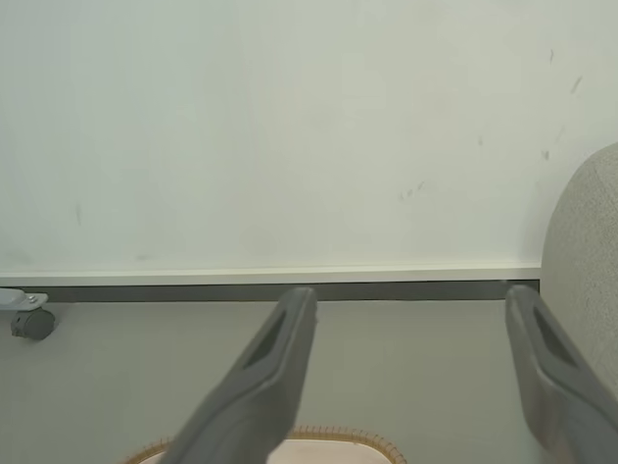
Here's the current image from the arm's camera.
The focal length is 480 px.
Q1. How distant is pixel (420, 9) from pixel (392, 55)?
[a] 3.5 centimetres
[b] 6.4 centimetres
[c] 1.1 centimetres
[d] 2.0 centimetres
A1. b

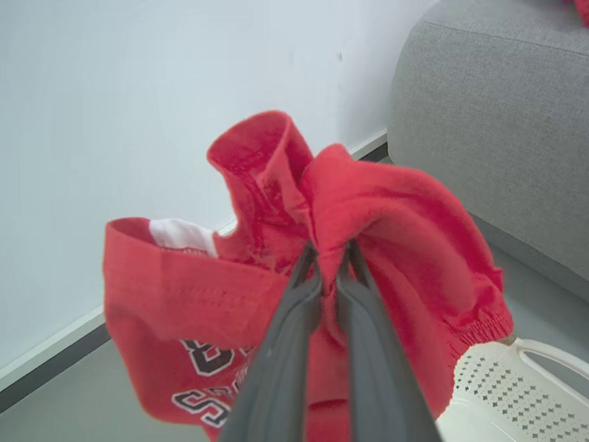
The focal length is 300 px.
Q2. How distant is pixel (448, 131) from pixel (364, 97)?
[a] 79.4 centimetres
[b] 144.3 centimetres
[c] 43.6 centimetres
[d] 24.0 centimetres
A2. d

